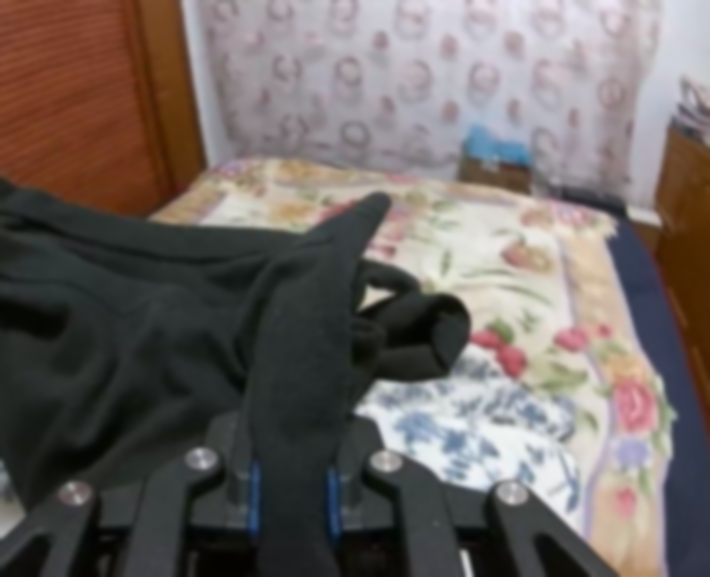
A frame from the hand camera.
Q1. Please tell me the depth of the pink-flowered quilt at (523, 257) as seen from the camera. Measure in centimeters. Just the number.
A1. 98.6

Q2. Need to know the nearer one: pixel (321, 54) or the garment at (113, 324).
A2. garment at (113, 324)

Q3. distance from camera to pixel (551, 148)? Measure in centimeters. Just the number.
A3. 172.5

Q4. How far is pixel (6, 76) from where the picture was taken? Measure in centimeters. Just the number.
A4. 61.6

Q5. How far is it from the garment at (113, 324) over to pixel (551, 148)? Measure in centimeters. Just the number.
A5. 201.6

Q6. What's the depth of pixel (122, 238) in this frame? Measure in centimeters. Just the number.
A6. 15.5

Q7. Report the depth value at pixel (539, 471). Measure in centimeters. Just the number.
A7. 26.3

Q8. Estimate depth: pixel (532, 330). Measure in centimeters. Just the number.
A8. 77.2

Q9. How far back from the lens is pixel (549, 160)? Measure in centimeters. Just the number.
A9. 176.0

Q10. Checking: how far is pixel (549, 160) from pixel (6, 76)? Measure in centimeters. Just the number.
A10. 209.6

